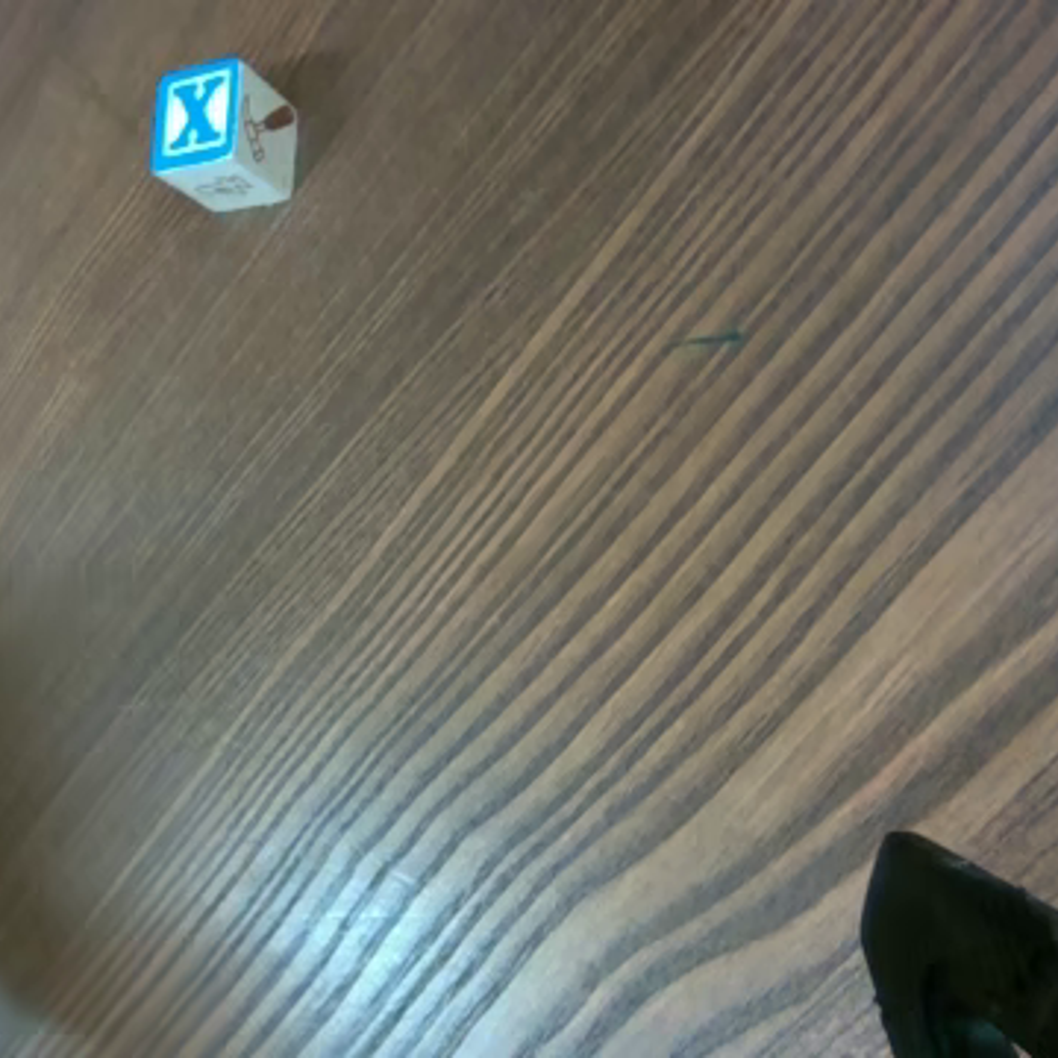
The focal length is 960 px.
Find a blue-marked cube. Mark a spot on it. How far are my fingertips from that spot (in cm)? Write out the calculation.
Where the fingertips would meet: pixel (403, 877), depth ≈ 9.5 cm
Blue-marked cube: pixel (221, 113), depth ≈ 26.2 cm
Ahead = object depth - fingertip depth = 26.2 - 9.5 = 16.7 cm
Right of the fingertips ≈ -5.0 cm
Down from the fingertips ≈ -14.9 cm
Straight-line distance = √(ahead² + right² + down²) = √(16.7² + (-5.0)² + (-14.9)²) = 22.9 cm
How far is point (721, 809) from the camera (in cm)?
21.5
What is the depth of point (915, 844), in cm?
8.8
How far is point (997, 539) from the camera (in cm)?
19.5
